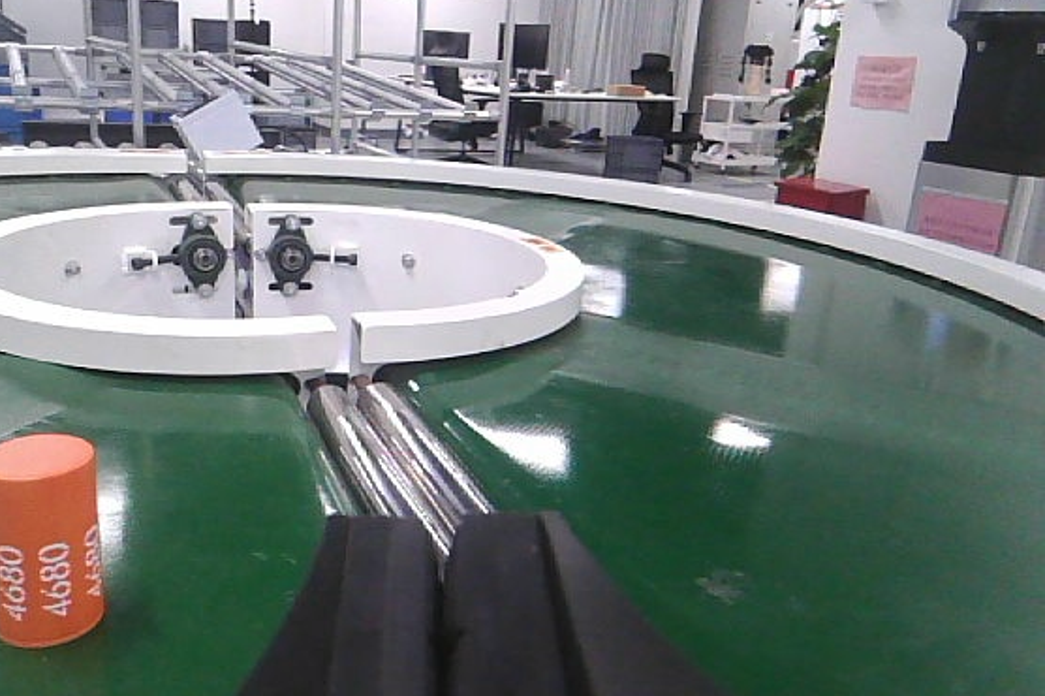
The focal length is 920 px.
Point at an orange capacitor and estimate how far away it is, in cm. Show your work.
Position in the image: (40, 476)
Endpoints: (34, 435), (48, 645)
Size in pixels = √((48 − 34)² + (645 − 435)²) = 210 px
Actual size ≈ 8.7 cm
Distance = focal length × actual size / size in pixels = 920 × 8.7 / 210 = 38.1 cm
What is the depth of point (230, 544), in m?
0.473
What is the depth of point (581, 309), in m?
0.936
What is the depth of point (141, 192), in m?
1.426
